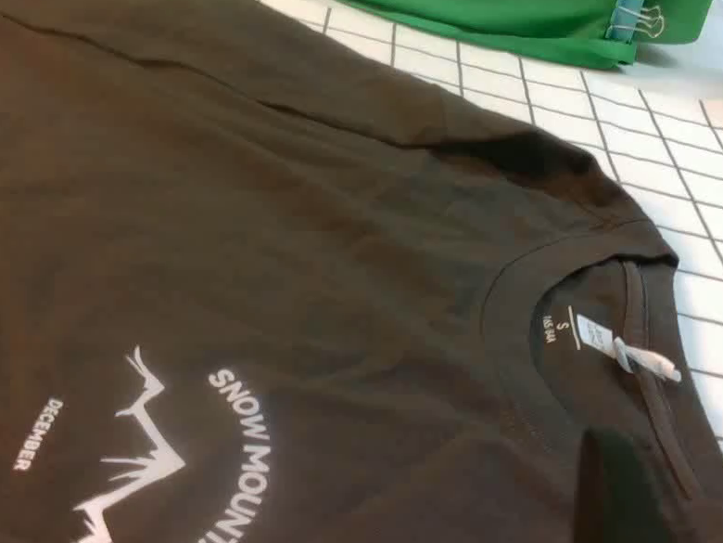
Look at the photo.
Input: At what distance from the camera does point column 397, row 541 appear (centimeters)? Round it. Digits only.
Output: 26
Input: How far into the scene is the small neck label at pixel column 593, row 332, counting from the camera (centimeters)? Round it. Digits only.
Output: 37
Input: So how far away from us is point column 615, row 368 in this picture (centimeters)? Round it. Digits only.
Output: 35
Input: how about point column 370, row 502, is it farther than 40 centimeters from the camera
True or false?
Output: False
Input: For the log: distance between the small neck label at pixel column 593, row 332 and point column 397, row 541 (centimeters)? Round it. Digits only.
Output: 15
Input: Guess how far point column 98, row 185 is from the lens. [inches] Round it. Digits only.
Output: 15
